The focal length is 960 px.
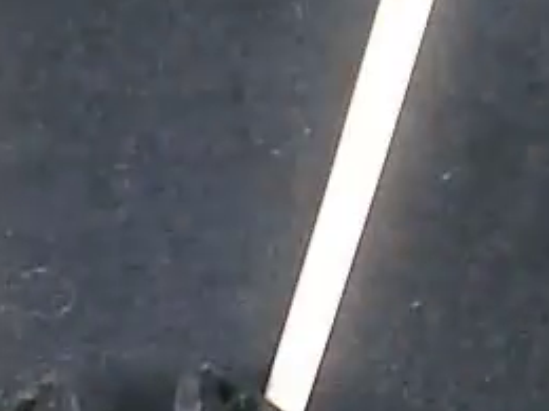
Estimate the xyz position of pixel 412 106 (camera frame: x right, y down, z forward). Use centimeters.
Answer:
(1.8, -1.3, 12.9)

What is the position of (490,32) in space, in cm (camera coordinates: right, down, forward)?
(2.7, -2.2, 12.6)

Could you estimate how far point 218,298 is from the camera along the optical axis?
138 millimetres

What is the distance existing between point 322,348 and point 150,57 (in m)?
0.051

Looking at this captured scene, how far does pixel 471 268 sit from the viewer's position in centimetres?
14.0

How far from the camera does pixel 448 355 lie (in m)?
0.146

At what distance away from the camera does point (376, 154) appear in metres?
0.131

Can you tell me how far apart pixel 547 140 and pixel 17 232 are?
7.2 cm

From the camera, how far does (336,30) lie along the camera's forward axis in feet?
0.407

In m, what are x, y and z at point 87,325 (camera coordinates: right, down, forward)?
(-0.027, 0.018, 0.137)

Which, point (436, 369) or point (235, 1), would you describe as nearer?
point (235, 1)

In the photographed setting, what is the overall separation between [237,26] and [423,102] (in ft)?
0.087

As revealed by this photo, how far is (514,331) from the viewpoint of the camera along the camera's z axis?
0.477 ft

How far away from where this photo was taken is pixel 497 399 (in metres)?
0.150

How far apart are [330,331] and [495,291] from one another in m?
0.024

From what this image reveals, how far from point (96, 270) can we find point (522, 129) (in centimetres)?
6.1

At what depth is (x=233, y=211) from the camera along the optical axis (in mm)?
133

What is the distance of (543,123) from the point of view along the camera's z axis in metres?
0.132
